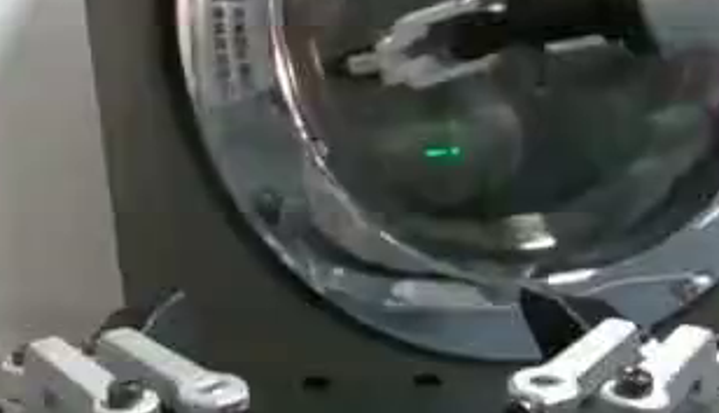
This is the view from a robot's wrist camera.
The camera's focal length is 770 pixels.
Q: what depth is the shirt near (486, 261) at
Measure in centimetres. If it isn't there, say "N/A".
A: N/A
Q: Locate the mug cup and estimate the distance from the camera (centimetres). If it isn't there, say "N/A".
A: N/A
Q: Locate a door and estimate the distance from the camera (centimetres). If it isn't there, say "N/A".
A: (475, 215), 63cm
